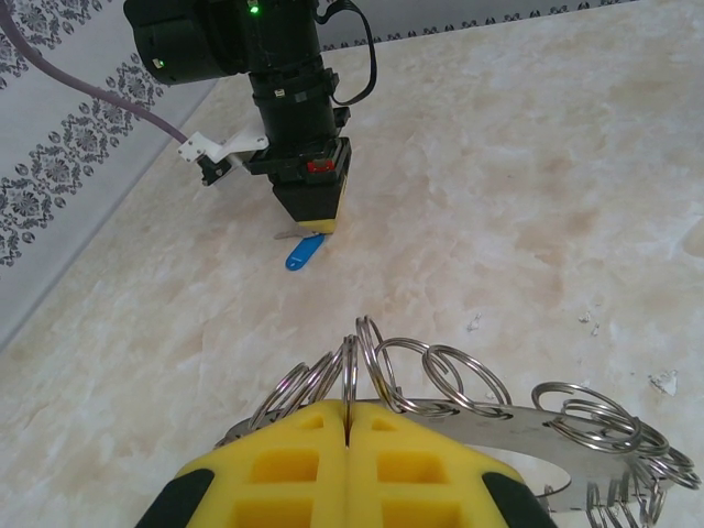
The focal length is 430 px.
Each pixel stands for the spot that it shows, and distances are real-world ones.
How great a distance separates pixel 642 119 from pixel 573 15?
21.3cm

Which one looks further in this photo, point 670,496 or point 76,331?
point 76,331

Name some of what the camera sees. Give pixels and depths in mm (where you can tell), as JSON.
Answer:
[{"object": "blue tag", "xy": [303, 253], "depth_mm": 407}, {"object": "keyring", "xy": [616, 443]}]

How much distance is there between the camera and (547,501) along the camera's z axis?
0.23 metres

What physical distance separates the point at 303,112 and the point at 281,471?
28.5 centimetres

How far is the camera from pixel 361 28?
2.284 feet

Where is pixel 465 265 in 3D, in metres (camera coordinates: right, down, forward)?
(0.096, -0.002, 0.343)

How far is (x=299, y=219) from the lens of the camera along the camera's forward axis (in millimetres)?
379

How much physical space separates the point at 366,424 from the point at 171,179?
572mm

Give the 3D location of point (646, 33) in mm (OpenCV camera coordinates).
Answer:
(312, -242, 443)

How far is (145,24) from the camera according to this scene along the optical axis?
30.4cm

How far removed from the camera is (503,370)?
284 millimetres

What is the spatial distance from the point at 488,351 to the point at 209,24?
0.29m

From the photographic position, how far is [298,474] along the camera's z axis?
7.4cm

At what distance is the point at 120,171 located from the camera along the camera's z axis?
0.62m

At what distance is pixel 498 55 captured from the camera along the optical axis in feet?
1.66

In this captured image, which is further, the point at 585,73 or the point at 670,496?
the point at 585,73

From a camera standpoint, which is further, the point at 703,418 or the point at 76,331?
the point at 76,331
